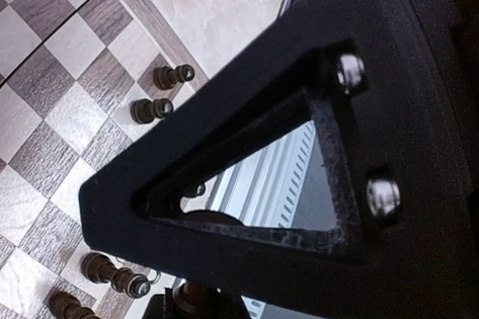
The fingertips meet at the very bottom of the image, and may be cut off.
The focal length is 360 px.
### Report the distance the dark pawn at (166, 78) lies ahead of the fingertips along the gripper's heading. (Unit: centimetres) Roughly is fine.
~16 cm

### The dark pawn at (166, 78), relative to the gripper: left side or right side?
Left

